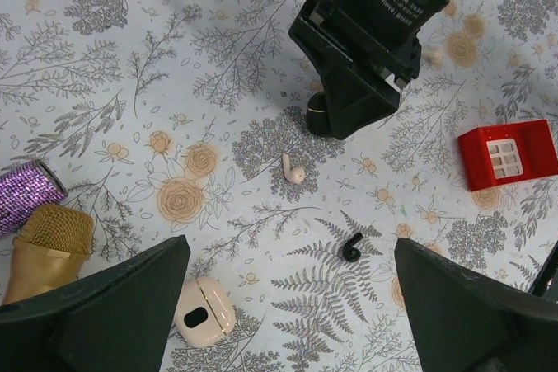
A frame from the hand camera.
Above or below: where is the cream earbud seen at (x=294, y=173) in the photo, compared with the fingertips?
The cream earbud seen at (x=294, y=173) appears above the fingertips in the photo.
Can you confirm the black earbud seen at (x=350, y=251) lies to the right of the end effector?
Yes.
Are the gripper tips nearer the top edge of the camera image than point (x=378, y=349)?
Yes.
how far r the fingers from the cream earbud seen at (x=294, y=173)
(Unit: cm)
Close to 18.8cm.
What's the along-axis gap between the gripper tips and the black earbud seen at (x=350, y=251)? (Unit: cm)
9.7cm more.
